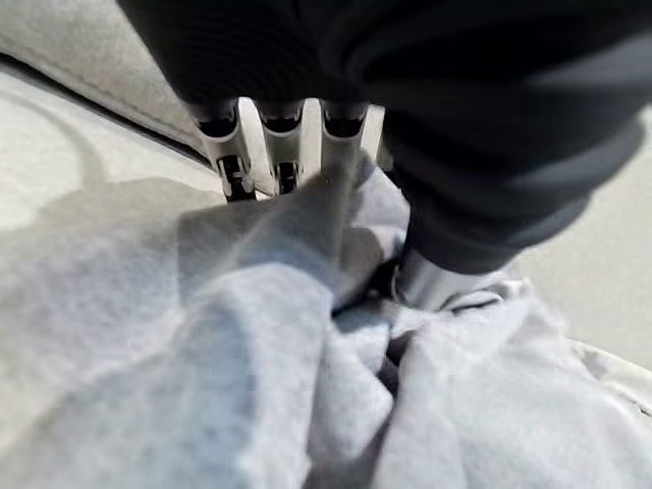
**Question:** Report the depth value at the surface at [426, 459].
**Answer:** Around 68 mm.

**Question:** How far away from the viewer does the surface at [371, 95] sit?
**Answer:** Around 63 mm.

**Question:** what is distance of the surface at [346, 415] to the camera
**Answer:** Around 65 mm.

